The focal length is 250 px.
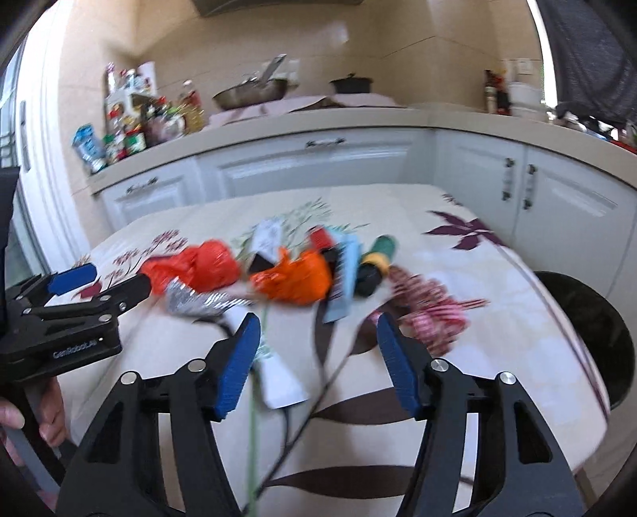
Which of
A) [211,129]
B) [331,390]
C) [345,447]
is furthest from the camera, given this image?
[211,129]

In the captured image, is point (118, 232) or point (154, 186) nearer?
point (118, 232)

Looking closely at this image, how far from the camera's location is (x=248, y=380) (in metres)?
0.136

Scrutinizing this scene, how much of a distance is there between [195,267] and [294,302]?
0.098 meters

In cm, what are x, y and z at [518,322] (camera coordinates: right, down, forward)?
(15.5, 5.2, 14.0)

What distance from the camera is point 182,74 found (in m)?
0.851

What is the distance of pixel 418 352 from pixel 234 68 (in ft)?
4.484

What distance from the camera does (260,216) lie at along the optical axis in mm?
388

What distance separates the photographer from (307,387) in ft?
0.428

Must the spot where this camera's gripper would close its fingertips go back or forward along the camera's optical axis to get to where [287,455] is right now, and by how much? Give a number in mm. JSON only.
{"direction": "back", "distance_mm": 36}

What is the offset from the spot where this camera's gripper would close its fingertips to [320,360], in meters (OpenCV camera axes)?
(-0.001, 0.030, 0.018)

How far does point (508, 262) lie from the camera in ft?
0.671

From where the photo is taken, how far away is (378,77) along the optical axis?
1.069 meters

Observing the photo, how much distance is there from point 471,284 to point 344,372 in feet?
0.452

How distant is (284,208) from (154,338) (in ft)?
0.963

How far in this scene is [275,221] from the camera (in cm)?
30.5

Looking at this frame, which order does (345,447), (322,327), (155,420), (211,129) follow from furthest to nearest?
(211,129)
(322,327)
(345,447)
(155,420)

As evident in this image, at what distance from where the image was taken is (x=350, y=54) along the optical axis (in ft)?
3.229

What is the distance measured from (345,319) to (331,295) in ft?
0.074

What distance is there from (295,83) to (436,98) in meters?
0.675

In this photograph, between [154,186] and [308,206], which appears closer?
[308,206]

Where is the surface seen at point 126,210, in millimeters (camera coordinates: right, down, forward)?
(-640, -152, 617)

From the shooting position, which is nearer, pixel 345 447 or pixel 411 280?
pixel 345 447

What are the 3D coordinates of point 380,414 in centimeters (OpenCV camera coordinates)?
(3.2, 8.5, 11.0)

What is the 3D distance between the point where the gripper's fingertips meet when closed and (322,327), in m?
0.046

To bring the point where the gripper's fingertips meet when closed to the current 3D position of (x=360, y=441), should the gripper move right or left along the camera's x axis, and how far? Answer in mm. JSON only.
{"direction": "right", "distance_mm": 19}

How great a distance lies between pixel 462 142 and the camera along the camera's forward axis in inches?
24.39
